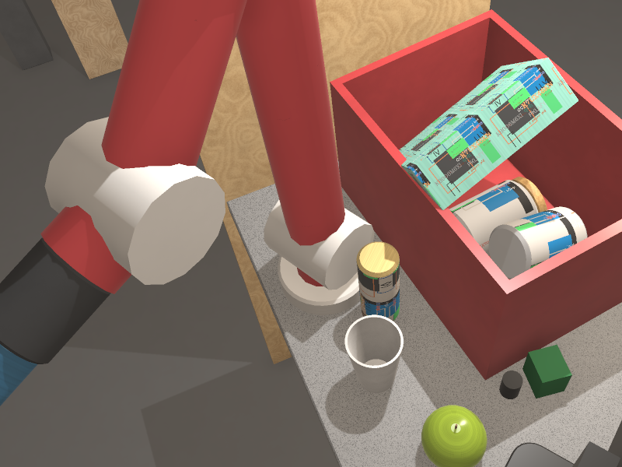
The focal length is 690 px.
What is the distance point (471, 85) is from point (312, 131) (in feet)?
1.441

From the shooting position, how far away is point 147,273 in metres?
0.544

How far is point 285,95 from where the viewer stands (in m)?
0.652

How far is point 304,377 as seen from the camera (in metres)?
0.912

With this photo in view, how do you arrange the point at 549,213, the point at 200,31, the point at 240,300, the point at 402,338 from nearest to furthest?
the point at 200,31 < the point at 402,338 < the point at 549,213 < the point at 240,300

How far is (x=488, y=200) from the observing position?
0.942 m

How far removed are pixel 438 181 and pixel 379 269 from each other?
0.137 meters

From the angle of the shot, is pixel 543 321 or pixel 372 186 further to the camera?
pixel 372 186

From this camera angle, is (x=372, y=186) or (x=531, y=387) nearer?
(x=531, y=387)

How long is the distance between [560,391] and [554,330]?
0.075m

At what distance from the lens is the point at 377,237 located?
103.0 cm

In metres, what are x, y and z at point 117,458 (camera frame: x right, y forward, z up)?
(-0.483, 1.720, -0.561)

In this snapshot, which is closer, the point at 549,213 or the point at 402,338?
the point at 402,338

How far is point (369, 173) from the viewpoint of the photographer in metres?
0.934

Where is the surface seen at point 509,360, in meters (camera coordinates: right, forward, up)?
(0.252, 0.874, -0.162)

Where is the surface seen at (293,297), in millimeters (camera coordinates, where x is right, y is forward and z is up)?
(-24, 950, -89)

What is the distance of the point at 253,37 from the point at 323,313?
458 mm

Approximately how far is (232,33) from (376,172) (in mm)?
415

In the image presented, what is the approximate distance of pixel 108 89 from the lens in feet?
8.277

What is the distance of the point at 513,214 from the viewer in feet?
3.061

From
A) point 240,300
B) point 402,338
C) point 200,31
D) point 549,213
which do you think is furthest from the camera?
point 240,300

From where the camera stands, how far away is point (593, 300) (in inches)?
33.87

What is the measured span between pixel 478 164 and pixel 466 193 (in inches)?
11.54
